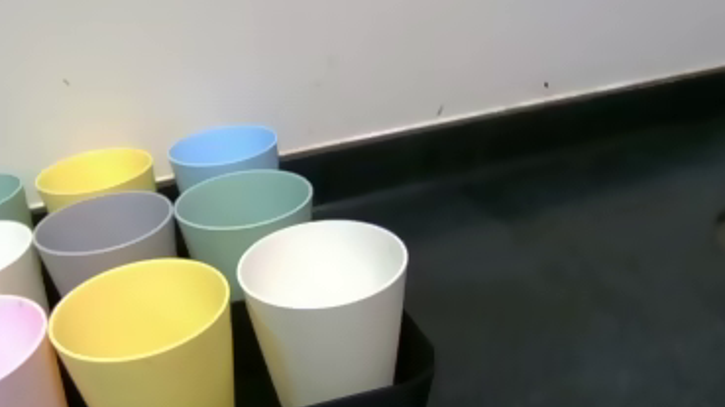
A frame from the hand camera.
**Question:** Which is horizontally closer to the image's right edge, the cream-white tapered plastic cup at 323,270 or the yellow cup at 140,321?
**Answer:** The cream-white tapered plastic cup.

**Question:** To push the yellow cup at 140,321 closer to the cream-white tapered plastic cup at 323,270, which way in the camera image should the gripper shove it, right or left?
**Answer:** Right.

